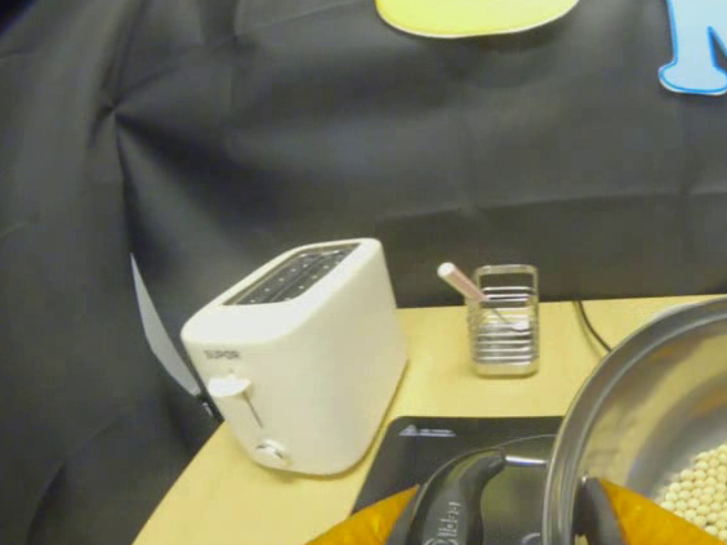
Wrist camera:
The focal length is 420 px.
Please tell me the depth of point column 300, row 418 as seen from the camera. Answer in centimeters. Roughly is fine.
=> 32
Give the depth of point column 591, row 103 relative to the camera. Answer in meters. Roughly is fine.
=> 0.45
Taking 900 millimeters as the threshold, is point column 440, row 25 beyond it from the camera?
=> No.
